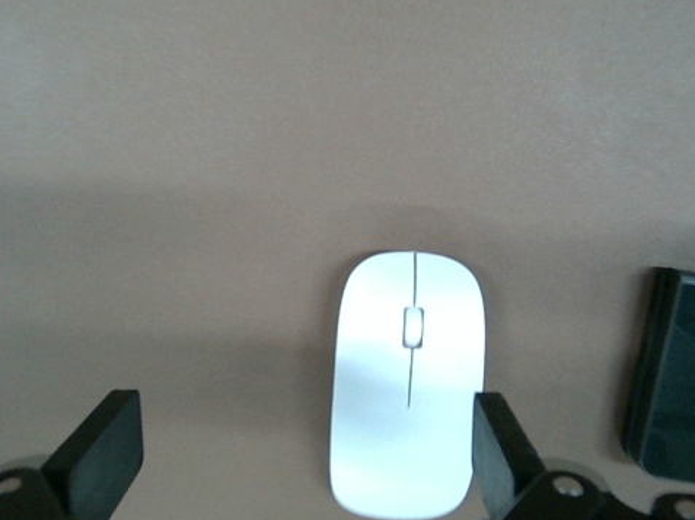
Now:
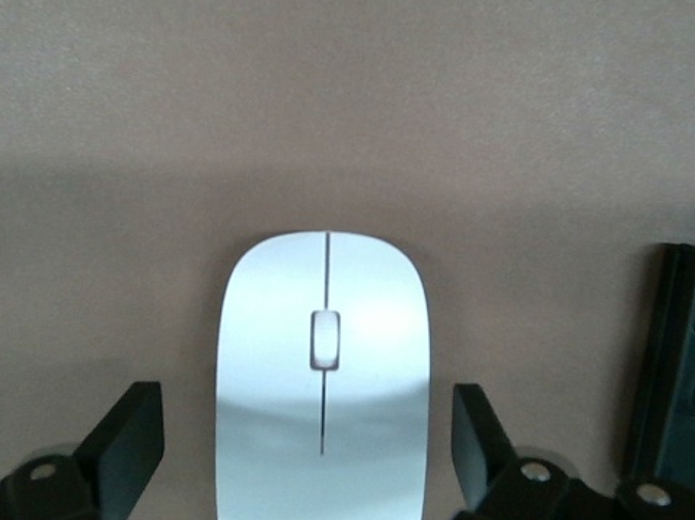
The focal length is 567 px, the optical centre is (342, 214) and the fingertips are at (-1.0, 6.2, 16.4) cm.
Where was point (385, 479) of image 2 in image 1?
[449, 433]
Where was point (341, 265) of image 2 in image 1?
[424, 276]
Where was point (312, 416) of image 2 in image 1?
[402, 380]
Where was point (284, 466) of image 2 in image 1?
[380, 416]
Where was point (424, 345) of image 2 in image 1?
[481, 336]
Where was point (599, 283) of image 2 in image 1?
[607, 294]
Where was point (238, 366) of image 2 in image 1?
[351, 344]
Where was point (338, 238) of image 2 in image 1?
[422, 257]
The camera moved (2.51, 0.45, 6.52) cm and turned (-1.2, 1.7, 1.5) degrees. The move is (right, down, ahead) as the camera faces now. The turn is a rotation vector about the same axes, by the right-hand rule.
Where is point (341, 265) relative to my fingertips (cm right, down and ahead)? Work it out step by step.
Match in image 1: (424, 276)
Lens distortion: small
Without the rotation = (424, 276) rotated by (1.2, -1.7, -1.5) degrees = (408, 262)
Disparity in x = 408 - 341 = 67 px
Pixels from centre = 408 - 342 = 66 px
Depth = (focal length * move right - pixels from centre * move ahead) / disparity = (567 * 2.51 - 66 * 6.52) / 67 = (1423.17 - 430.32) / 67 = 992.85 / 67 = 14.8 cm
Right of the camera = (x - centre x) * depth / focal length = (341 - 342) * 14.8 / 567 = 0.0 cm
Down from the camera = (y - centre y) * depth / focal length = (265 - 214) * 14.8 / 567 = 1.3 cm
Offset = (right, down, depth) - fingertips = (0.0, 1.3, 14.8) - (-1.0, 6.2, 16.4) = (1.0, -4.9, -1.6) cm
Would the fingertips close on that exact spot? no
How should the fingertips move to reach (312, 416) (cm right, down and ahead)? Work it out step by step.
Match in image 1: (402, 380)
Lens distortion: small
Without the rotation = (402, 380) rotated by (1.2, -1.7, -1.5) degrees = (389, 365)
Disparity in x = 389 - 312 = 77 px
Pixels from centre = 389 - 342 = 47 px
Depth = (focal length * move right - pixels from centre * move ahead) / disparity = (567 * 2.51 - 47 * 6.52) / 77 = (1423.17 - 306.44) / 77 = 1116.73 / 77 = 14.5 cm
Right of the camera = (x - centre x) * depth / focal length = (312 - 342) * 14.5 / 567 = -0.8 cm
Down from the camera = (y - centre y) * depth / focal length = (416 - 214) * 14.5 / 567 = 5.2 cm
Offset = (right, down, depth) - fingertips = (-0.8, 5.2, 14.5) - (-1.0, 6.2, 16.4) = (0.2, -1.0, -1.9) cm
Would the fingertips close on that exact spot? maybe
